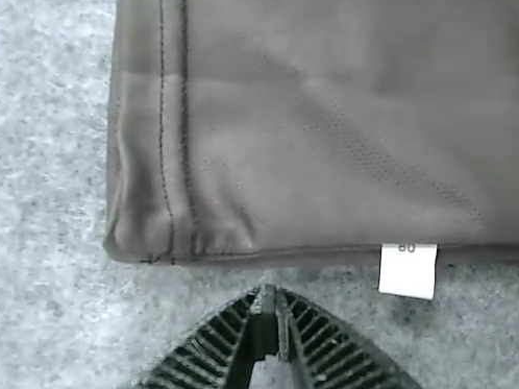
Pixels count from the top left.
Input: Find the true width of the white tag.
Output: Probably around 0.014 metres.
